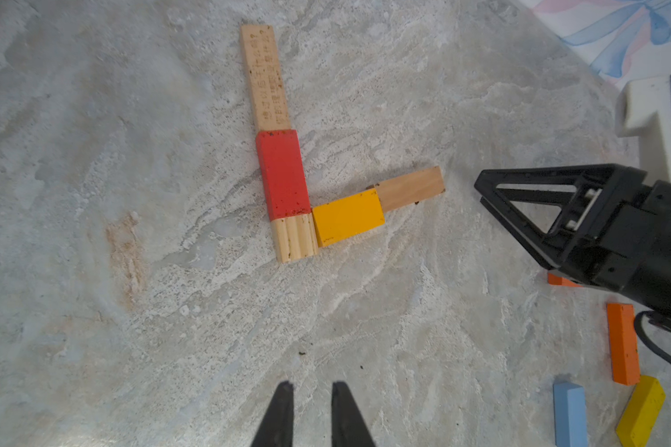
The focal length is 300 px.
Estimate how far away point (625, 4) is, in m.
0.374
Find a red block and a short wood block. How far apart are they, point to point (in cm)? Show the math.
Red block: at (282, 173), depth ≈ 21.6 cm
Short wood block: at (294, 237), depth ≈ 21.7 cm
Difference across the image ≈ 4.4 cm
Depth difference = 21.7 − 21.6 = 0.1 cm
Straight-line distance = √(difference across the image² + depth difference²) = √(4.4² + 0.1²) = 4.4 cm
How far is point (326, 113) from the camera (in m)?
0.253
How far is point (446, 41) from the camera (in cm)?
31.6
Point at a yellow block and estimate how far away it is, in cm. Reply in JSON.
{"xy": [638, 420], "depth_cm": 36.2}
